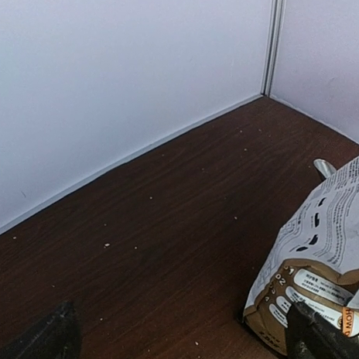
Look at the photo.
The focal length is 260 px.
Prompt: Could you work out the distance between the brown tabletop at 159,224 and the spot at 346,85?
Response: 28.2 inches

Prompt: I want to know how far the brown tabletop at 159,224 is from the camera.
Response: 19.4 inches

Prompt: Which has the lower depth value, the spot at 346,85 or the spot at 65,245?
Response: The spot at 65,245

Prompt: What is the Euclidean distance between the spot at 41,314 and the spot at 210,150?
Response: 20.8 inches

Prompt: how much behind the spot at 41,314 is the spot at 210,150
Response: 12.0 inches

Prompt: Which is more close to camera, the spot at 93,59 or the spot at 267,40?
Response: The spot at 93,59

Prompt: Under 39 inches from the camera, the spot at 28,246?
Response: Yes

